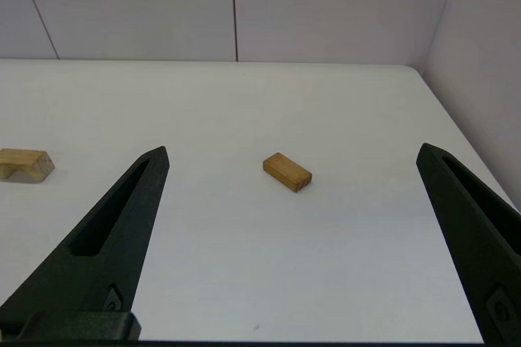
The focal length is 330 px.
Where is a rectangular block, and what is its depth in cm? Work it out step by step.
Location: (287, 172)
Edge pixels: (266, 158), (306, 185)
Apparent size = √((306 − 266)² + (185 − 158)²) = 48 px
Real size ≈ 6.0 cm
Depth = focal length × real size ÷ apparent size = 330 × 6.0 ÷ 48 = 41.2 cm
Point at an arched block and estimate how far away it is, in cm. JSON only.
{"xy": [21, 163], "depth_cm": 40.2}
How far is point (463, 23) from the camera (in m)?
0.521
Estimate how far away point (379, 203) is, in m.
0.387
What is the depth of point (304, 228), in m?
0.359
